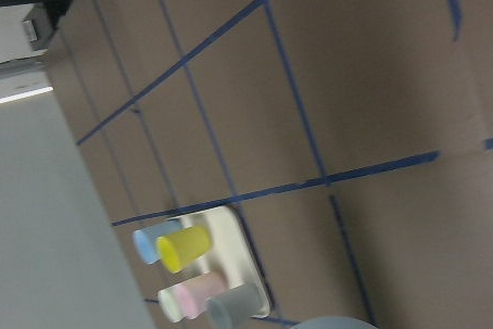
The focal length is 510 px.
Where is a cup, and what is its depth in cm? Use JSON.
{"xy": [234, 305], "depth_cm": 88.4}
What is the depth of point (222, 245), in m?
0.962
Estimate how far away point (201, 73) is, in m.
0.790
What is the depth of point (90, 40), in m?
1.041
